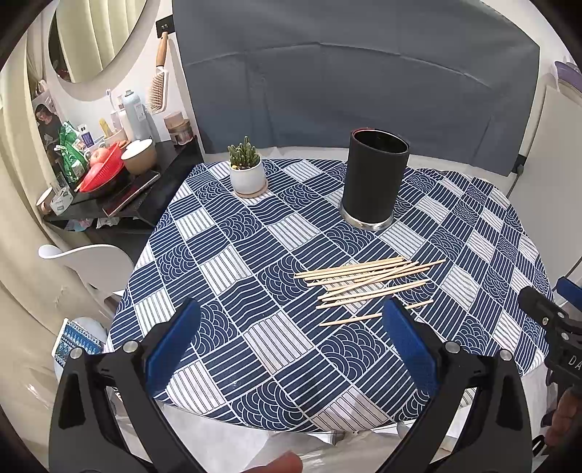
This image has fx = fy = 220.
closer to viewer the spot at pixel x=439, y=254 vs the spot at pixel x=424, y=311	the spot at pixel x=424, y=311
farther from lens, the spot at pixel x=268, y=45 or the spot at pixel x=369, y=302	the spot at pixel x=268, y=45
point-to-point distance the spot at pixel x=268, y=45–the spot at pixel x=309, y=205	0.426 metres
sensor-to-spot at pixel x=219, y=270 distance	0.363 metres
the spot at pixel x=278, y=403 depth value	0.226 metres
